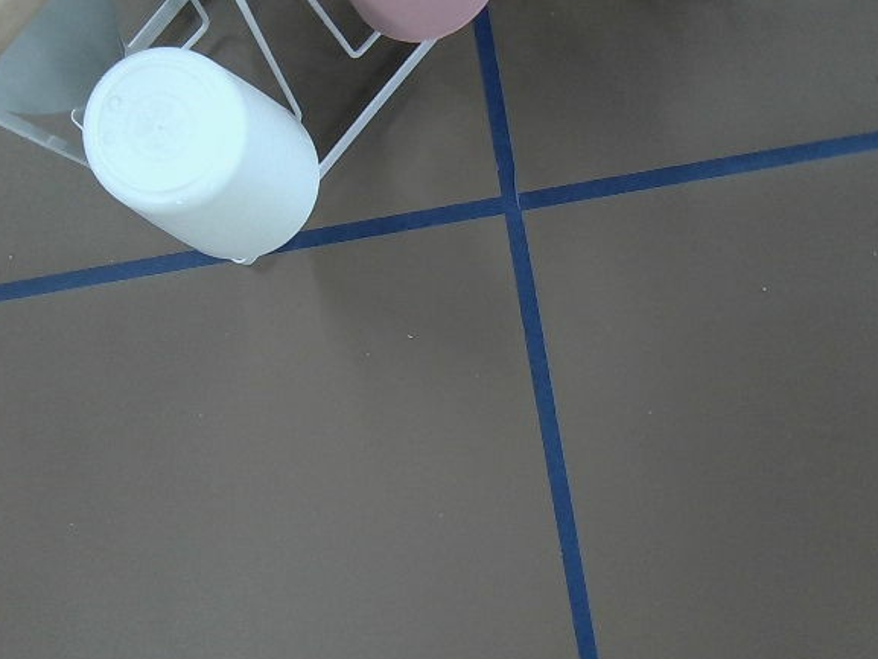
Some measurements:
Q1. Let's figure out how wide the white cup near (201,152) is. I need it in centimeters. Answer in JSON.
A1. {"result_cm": 6.1}

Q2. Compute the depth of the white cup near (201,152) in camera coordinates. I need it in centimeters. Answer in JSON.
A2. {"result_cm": 23.8}

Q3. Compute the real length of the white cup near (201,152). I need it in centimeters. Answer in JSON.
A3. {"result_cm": 10.1}

